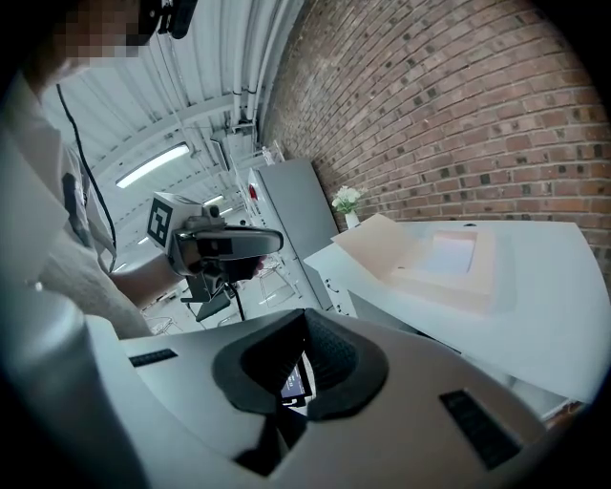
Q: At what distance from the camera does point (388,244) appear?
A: about 51 centimetres
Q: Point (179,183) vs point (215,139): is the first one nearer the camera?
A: no
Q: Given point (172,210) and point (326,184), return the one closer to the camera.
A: point (172,210)
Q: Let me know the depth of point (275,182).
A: about 117 centimetres
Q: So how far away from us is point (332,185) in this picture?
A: about 128 centimetres
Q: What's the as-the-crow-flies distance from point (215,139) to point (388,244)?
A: about 286 centimetres
